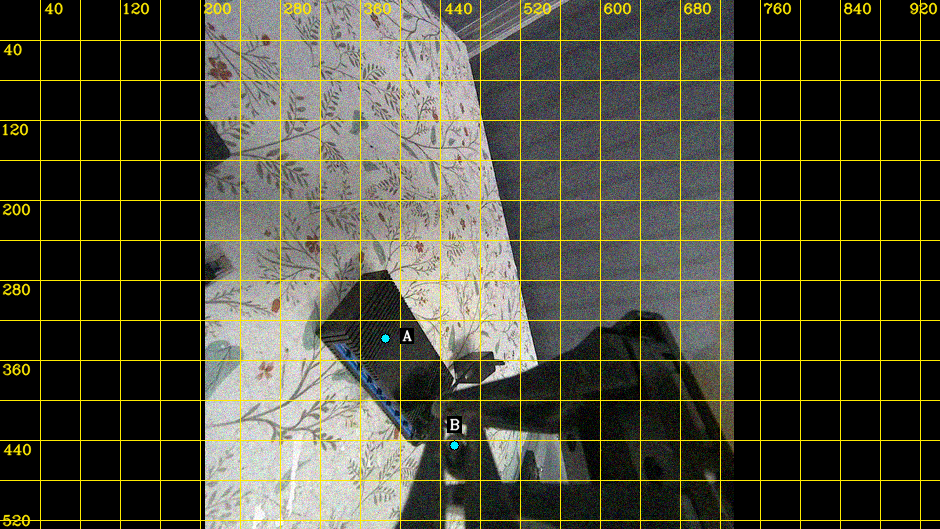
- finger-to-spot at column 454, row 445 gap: 6 mm
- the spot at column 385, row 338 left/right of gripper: left
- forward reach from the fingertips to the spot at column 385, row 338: 128 mm
